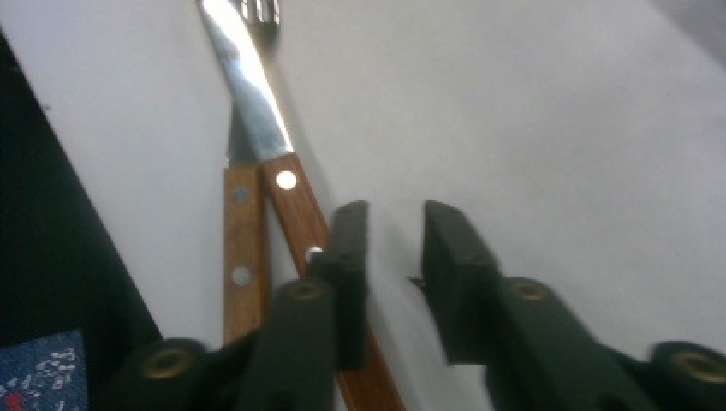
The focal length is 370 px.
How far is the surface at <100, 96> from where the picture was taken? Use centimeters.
about 15.1 cm
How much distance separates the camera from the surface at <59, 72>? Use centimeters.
about 15.5 cm
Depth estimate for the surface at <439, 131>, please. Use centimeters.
about 13.5 cm
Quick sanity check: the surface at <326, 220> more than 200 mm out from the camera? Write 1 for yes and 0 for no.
0
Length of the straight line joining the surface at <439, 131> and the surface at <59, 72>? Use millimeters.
about 159 mm
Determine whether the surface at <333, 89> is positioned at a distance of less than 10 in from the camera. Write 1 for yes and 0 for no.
1
